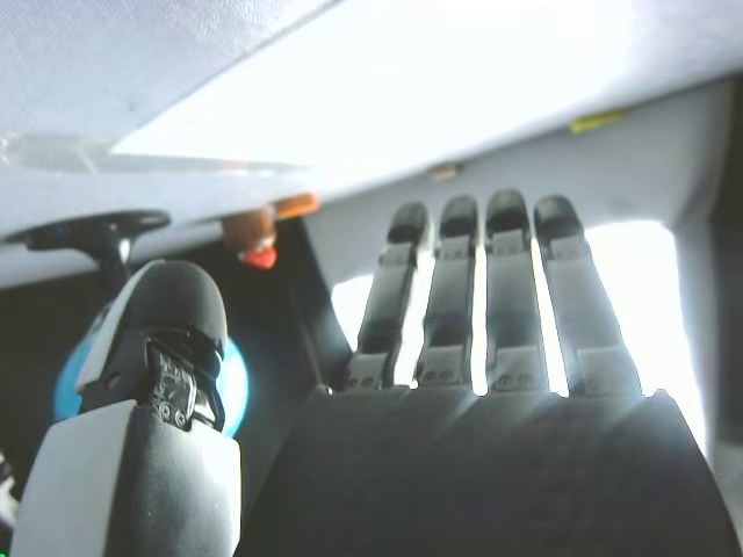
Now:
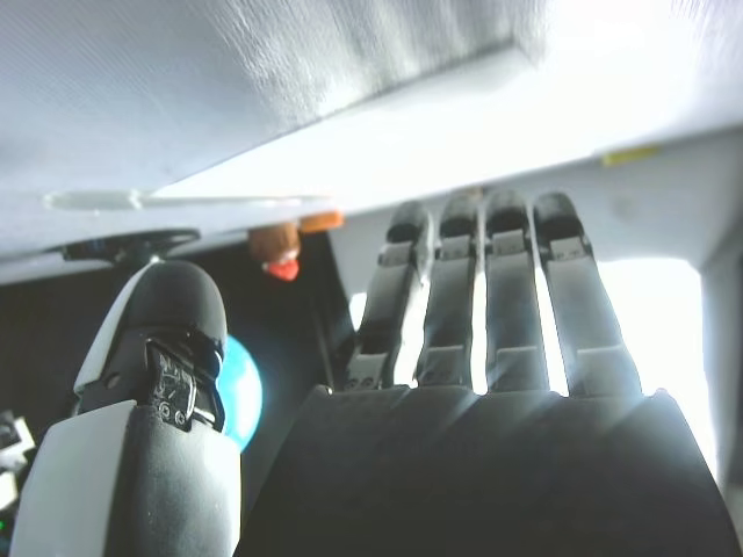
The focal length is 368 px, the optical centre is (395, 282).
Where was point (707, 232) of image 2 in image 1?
[676, 193]
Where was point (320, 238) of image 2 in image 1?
[295, 223]
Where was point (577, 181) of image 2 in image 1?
[548, 153]
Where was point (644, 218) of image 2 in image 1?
[616, 183]
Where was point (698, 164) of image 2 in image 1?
[663, 126]
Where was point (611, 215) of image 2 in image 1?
[583, 182]
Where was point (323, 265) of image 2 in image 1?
[301, 255]
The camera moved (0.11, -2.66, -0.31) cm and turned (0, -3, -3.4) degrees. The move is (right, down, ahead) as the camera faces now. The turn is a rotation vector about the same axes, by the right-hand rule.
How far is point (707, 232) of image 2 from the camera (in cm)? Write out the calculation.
In image 1: (676, 193)
Lens distortion: too large to triangulate
Depth by eye ≈ 38.8 cm
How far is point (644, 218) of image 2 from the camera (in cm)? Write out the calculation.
In image 1: (616, 183)
Lens distortion: too large to triangulate
Depth by eye ≈ 40.7 cm
